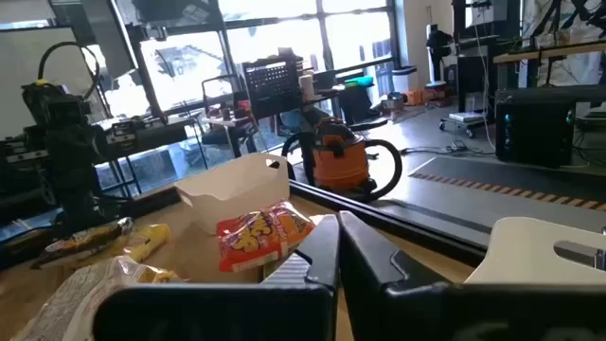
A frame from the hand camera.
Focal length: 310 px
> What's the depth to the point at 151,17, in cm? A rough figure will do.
Somewhere near 311 cm.
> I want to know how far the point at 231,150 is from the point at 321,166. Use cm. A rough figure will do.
The distance is about 92 cm.
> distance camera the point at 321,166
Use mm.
The camera is 2547 mm from the point at 321,166.
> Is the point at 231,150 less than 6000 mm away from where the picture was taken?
Yes.
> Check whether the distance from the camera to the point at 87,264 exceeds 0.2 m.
Yes.
